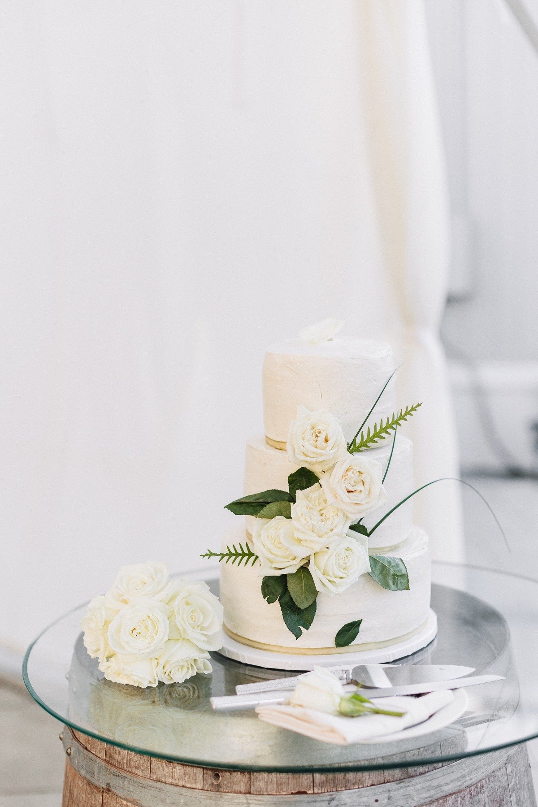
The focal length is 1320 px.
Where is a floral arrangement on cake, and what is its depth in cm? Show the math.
Position in the image: (320, 520)
Endpoints: (288, 629), (393, 373)
Size in pixels = √((393 - 288)² + (629 - 373)²) = 277 px
Actual size ≈ 32.5 cm
Distance = focal length · actual size / size in pixels = 1320 · 32.5 / 277 = 154.9 cm
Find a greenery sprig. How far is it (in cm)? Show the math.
Position in the image: (381, 429)
Endpoints: (348, 450), (421, 403)
Size in pixels = √((421 - 348)² + (450 - 403)²) = 87 px
Actual size ≈ 10.6 cm
Distance = focal length · actual size / size in pixels = 1320 · 10.6 / 87 = 160.8 cm
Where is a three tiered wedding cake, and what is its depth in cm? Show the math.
Position in the image: (327, 507)
Endpoints: (320, 652), (332, 320)
Size in pixels = √((332 - 320)² + (652 - 320)²) = 332 px
Actual size ≈ 40.4 cm
Distance = focal length · actual size / size in pixels = 1320 · 40.4 / 332 = 160.6 cm
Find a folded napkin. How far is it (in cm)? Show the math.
Position in the image: (361, 723)
Endpoints: (261, 718), (451, 702)
Size in pixels = √((451 - 261)² + (718 - 702)²) = 191 px
Actual size ≈ 20.2 cm
Distance = focal length · actual size / size in pixels = 1320 · 20.2 / 191 = 139.6 cm
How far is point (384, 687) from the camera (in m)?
1.472
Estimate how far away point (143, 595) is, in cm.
157.8
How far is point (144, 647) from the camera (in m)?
1.530
